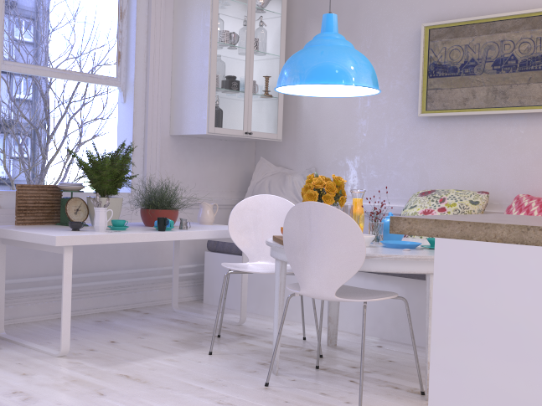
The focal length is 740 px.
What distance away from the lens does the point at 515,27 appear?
4.65 m

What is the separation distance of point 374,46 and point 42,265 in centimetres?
278

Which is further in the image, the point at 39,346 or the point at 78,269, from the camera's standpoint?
the point at 78,269

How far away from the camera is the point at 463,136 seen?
495 centimetres

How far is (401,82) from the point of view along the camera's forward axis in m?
5.25

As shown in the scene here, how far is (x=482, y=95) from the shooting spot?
4793 millimetres

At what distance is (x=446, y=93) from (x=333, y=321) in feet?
5.82

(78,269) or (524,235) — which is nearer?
(524,235)

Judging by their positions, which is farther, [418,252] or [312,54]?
[312,54]

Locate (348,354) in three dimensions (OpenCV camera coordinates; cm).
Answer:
(42, 82, 404)

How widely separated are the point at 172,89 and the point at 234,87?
0.47 m

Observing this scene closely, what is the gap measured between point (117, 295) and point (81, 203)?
101 cm

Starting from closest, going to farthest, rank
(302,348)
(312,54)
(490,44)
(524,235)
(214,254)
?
(524,235) < (312,54) < (302,348) < (490,44) < (214,254)

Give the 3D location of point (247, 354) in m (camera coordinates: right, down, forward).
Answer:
(-0.12, 0.80, 3.94)

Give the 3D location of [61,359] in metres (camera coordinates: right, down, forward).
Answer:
(-1.04, 0.78, 3.66)

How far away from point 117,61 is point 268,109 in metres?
1.19

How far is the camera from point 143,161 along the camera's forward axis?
17.4 ft

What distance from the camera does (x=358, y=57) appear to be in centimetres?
379

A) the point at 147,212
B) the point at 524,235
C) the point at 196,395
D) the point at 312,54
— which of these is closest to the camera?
the point at 524,235

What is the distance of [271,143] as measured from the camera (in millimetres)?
6040

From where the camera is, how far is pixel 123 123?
5.29m

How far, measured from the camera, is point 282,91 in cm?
410

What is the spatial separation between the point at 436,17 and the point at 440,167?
1.02 meters
